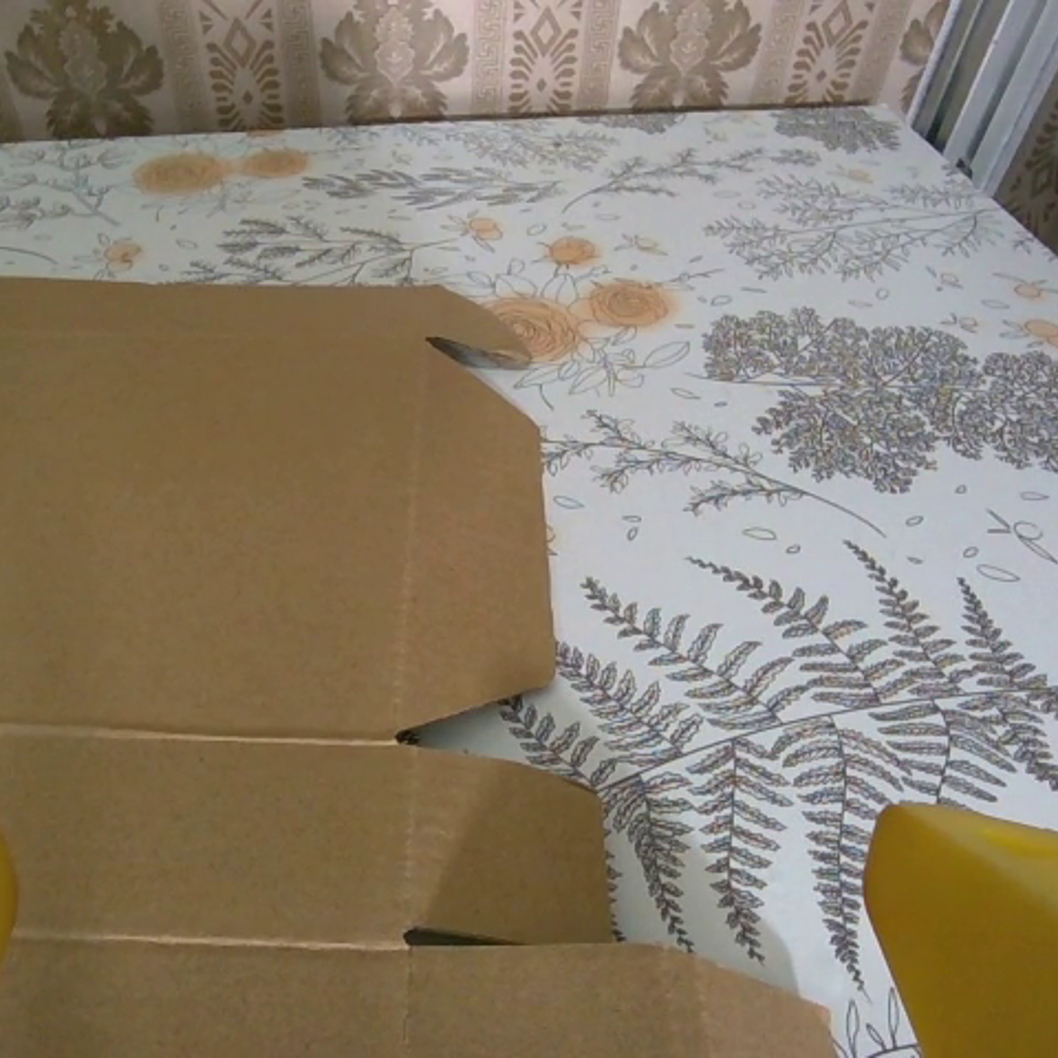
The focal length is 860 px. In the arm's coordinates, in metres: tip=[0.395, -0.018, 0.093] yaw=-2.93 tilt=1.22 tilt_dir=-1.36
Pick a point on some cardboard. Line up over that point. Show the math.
Cardboard: at (435, 953)
Spot straight below the gripper: (440, 1008)
Error right in the image ≈ -0.001 m
Error up in the image ≈ 0.008 m
Image right, in the arm's axes = (cos(yaw), sin(yaw)) = (cos(-2.93), sin(-2.93)) = (-0.978, -0.210)
Image up, in the arm's axes = (-sin(yaw), cos(yaw)) = (0.210, -0.978)
Move = error right × image right + error up × image up = -0.001 × (-0.978, -0.210) + 0.008 × (0.210, -0.978) = (0.003, -0.008) m
Target = tip + move = (0.395, -0.018) + (0.003, -0.008) = (0.398, -0.026) m
Length of the move = √(0.003² + (-0.008)²) = 0.009 m
Already lined up (within 0.02 m)? 0.009 < 0.02, so yes
